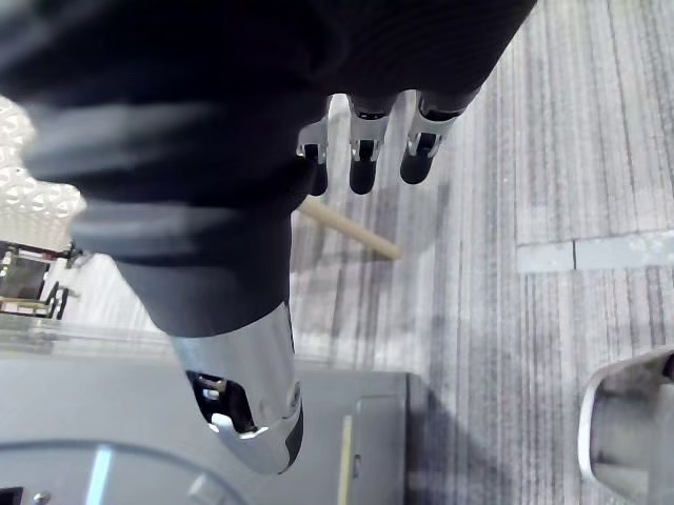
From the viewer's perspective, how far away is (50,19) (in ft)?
0.108

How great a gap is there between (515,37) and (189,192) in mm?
676

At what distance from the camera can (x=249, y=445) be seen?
0.068 metres

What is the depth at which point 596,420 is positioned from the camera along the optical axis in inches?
12.13

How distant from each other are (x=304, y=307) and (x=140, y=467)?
18.50 inches

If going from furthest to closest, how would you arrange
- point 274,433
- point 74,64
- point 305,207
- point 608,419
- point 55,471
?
point 305,207, point 608,419, point 55,471, point 274,433, point 74,64

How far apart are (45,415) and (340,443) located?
279mm

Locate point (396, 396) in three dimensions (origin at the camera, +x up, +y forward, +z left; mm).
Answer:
(-192, 461, -98)

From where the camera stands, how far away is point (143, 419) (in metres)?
0.233

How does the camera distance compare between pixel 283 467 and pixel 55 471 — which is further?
pixel 55 471

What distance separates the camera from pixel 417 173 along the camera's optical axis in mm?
166

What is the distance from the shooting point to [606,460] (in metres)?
0.293

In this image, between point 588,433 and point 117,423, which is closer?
point 117,423

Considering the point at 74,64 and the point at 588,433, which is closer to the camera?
the point at 74,64

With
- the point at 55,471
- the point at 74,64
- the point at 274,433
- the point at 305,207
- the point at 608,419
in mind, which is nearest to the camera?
the point at 74,64

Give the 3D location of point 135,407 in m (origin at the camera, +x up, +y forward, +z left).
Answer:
(-0.104, 0.230, 0.139)

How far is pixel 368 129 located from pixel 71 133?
12.6 centimetres

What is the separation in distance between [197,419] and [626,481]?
0.378 metres

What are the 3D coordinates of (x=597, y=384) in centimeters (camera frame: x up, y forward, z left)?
(-12.1, 31.7, -26.9)

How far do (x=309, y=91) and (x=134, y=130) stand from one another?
0.084 feet

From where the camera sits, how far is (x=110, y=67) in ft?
0.119

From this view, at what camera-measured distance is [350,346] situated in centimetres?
56.8

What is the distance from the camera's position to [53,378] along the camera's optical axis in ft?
0.663
